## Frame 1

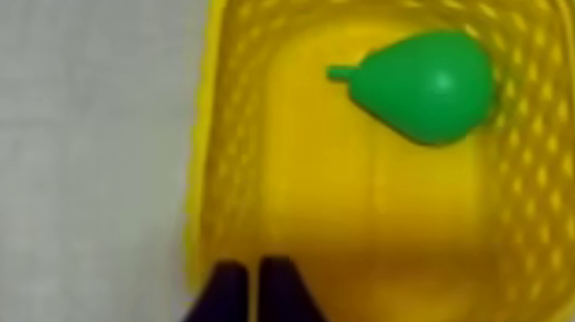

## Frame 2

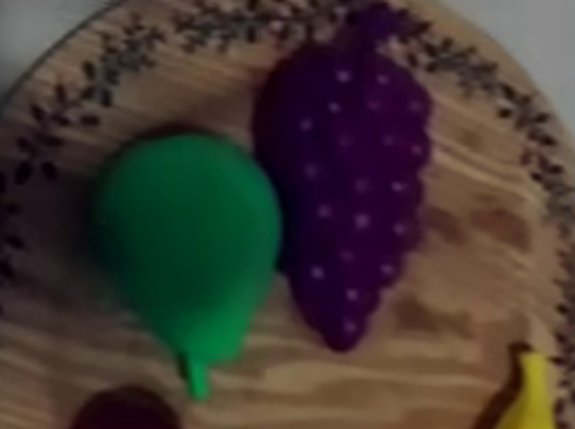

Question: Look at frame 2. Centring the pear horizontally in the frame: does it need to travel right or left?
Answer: Right.

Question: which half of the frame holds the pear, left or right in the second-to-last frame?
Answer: Right.

